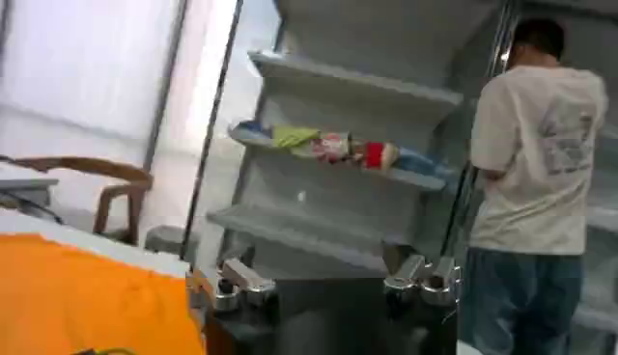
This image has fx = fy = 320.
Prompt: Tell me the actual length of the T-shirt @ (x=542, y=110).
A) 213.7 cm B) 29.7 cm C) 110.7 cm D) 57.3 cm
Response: D

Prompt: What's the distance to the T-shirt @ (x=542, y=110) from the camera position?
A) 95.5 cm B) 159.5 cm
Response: A

